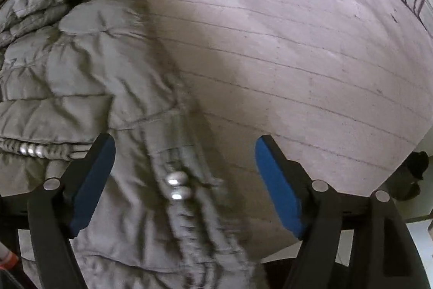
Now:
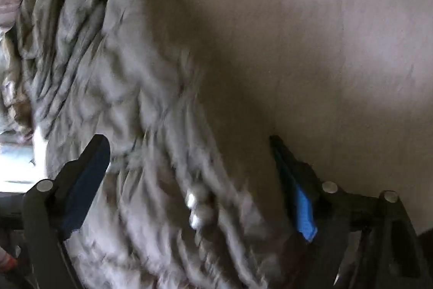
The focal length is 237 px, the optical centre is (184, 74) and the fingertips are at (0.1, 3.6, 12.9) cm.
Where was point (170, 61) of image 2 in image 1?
[167, 85]
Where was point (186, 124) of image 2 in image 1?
[173, 130]
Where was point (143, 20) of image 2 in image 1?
[147, 46]
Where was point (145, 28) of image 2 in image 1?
[147, 52]
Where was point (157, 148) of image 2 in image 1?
[132, 143]
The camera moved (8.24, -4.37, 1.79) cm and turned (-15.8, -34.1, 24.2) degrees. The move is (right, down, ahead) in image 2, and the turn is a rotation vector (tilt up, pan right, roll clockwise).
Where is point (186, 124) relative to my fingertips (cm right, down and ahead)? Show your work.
Same point in image 1: (173, 130)
Lens distortion: small
Without the rotation = (173, 130) rotated by (15.8, 34.1, -24.2) degrees = (338, 33)
Disparity in x = 338 - 186 = 152 px
Pixels from centre = 338 - 184 = 154 px
Depth = (focal length * move right - pixels from centre * move ahead) / disparity = (237 * 8.24 - 154 * 1.79) / 152 = (1952.88 - 275.66) / 152 = 1677.22 / 152 = 11.0 cm
Right of the camera = (x - centre x) * depth / focal length = (186 - 184) * 11.0 / 237 = 0.1 cm
Down from the camera = (y - centre y) * depth / focal length = (124 - 74) * 11.0 / 237 = 2.3 cm
Offset = (right, down, depth) - fingertips = (0.1, 2.3, 11.0) - (0.1, 3.6, 12.9) = (0.0, -1.3, -1.9) cm
Between the fingers? maybe
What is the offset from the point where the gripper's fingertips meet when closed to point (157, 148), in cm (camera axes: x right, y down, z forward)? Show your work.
Same point in image 1: (132, 143)
Lens distortion: small
Without the rotation = (132, 143) rotated by (15.8, 34.1, -24.2) degrees = (295, 63)
Disparity in x = 295 - 157 = 138 px
Pixels from centre = 295 - 184 = 111 px
Depth = (focal length * move right - pixels from centre * move ahead) / disparity = (237 * 8.24 - 111 * 1.79) / 138 = (1952.88 - 198.69) / 138 = 1754.19 / 138 = 12.7 cm
Right of the camera ≈ -1.5 cm
Down from the camera ≈ 4.2 cm
Offset = (right, down, depth) - fingertips = (-1.5, 4.2, 12.7) - (0.1, 3.6, 12.9) = (-1.6, 0.6, -0.2) cm
Between the fingers? yes
